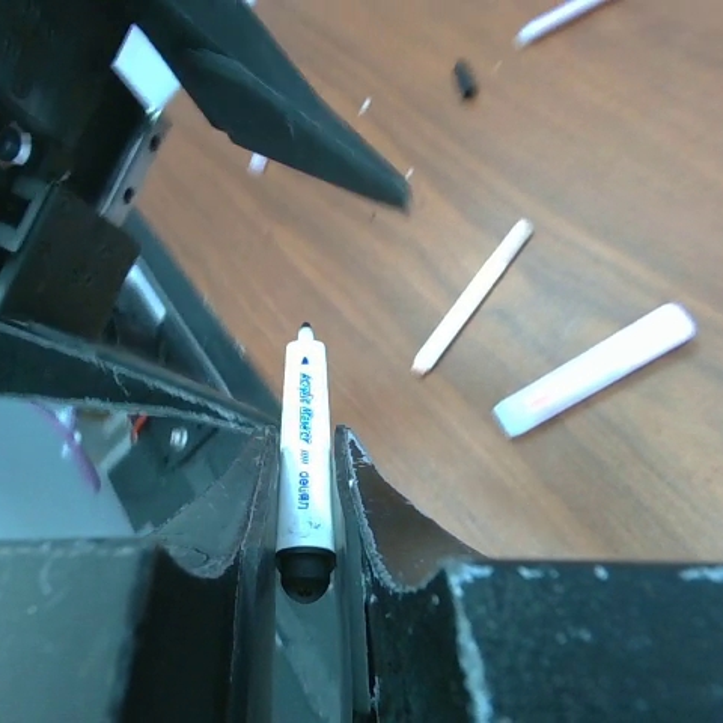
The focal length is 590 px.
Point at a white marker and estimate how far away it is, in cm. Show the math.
Pixel: (658, 332)
Edge pixels: (498, 422), (689, 315)
Size in pixels = √((689 - 498)² + (422 - 315)²) = 219 px
True size ≈ 12.0 cm
Distance = focal length · true size / size in pixels = 590 · 12.0 / 219 = 32.3 cm
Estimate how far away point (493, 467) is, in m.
0.370
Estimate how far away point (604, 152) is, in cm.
39.0
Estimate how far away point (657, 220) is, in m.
0.363
